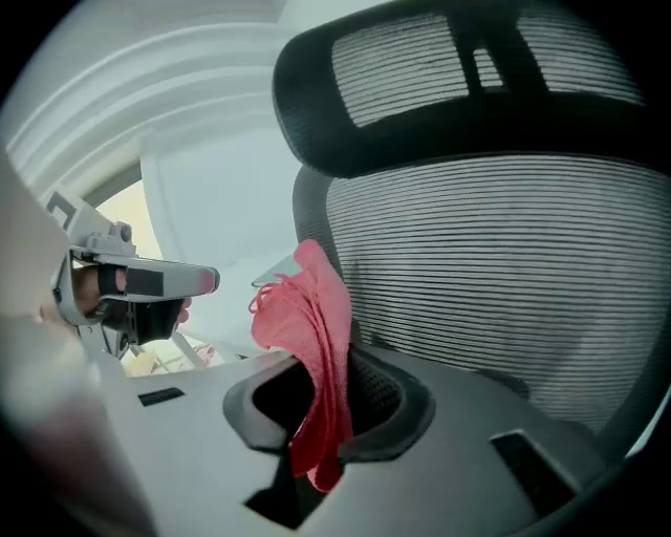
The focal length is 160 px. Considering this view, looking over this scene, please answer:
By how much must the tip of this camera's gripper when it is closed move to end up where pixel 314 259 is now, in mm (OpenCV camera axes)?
(-7, -57, 1)

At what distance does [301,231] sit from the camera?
0.690 feet

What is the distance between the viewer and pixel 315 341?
0.090 m

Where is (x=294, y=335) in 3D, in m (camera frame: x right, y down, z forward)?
(-0.026, 0.044, 0.095)

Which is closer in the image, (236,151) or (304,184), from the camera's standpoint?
(304,184)

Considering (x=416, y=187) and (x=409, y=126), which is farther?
(x=416, y=187)

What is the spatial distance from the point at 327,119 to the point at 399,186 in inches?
3.43

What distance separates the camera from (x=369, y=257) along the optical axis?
16.9 cm

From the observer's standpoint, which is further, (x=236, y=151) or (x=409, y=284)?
(x=236, y=151)

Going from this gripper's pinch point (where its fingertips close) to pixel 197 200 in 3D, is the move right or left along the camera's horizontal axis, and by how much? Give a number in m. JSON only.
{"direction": "left", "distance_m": 0.880}

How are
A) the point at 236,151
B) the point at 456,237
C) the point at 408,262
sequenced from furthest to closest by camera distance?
1. the point at 236,151
2. the point at 408,262
3. the point at 456,237

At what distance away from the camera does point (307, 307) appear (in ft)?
0.328

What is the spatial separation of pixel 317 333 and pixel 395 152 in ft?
0.458

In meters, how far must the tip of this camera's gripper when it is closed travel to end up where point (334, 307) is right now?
0.028

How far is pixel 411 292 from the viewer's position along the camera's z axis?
0.142 metres

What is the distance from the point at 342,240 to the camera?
0.628 ft

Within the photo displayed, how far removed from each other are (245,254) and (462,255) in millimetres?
1146

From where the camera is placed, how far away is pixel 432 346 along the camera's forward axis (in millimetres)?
130

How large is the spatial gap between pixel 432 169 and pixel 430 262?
0.083m

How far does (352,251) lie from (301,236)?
0.247 feet

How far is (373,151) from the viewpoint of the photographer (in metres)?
0.103

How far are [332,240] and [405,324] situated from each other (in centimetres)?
13.0

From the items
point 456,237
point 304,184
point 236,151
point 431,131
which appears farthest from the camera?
point 236,151

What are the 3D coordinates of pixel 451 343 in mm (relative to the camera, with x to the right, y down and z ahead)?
(107, 71, 118)

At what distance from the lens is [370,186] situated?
158mm

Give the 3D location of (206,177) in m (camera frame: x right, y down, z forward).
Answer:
(-0.844, -0.578, 0.786)

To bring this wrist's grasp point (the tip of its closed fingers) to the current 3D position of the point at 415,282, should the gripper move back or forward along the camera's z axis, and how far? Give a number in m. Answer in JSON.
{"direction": "forward", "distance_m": 0.032}
